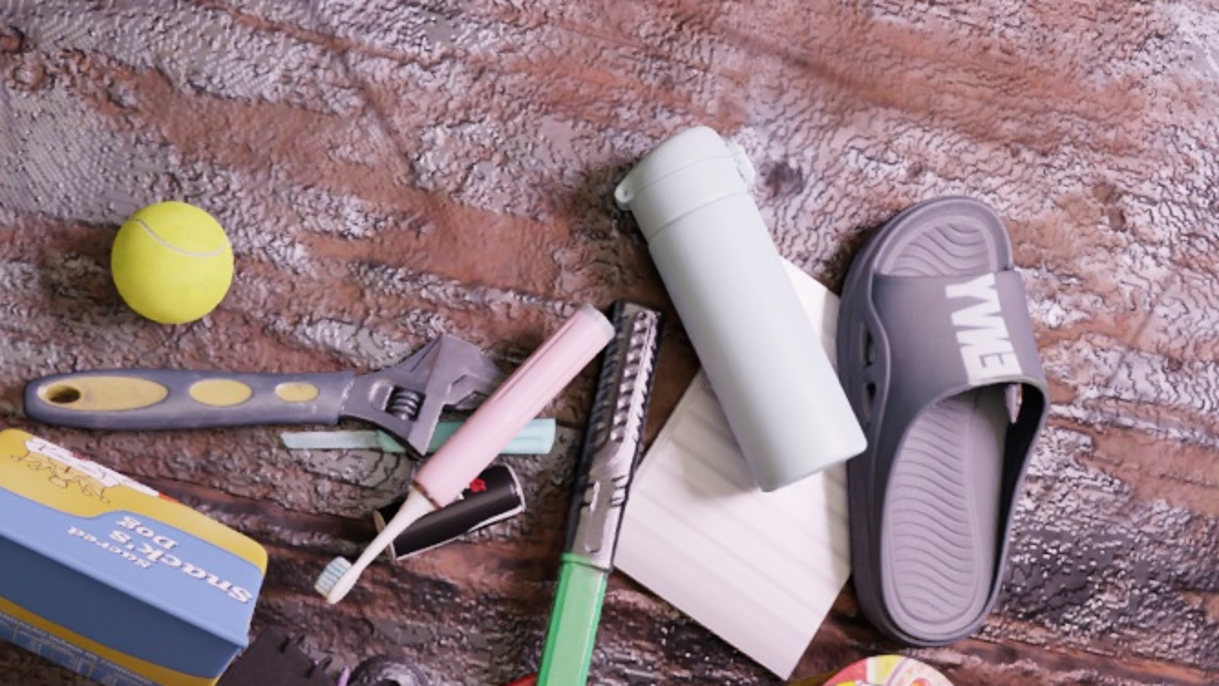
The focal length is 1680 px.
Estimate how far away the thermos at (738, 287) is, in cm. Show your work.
Edge pixels: (662, 141), (823, 470)
Real size parallel to the image plane ~ 20.8 cm
Size in the image = sqrt((823 - 662)**2 + (470 - 141)**2) = 366 px
Depth = focal length * real size / size in the image = 1680 * 20.8 / 366 = 95.5 cm
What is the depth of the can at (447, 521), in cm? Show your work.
Edge pixels: (383, 555), (526, 502)
Real size parallel to the image plane ~ 8.6 cm
Size in the image = sqrt((526 - 383)**2 + (555 - 502)**2) = 153 px
Depth = focal length * real size / size in the image = 1680 * 8.6 / 153 = 94.4 cm
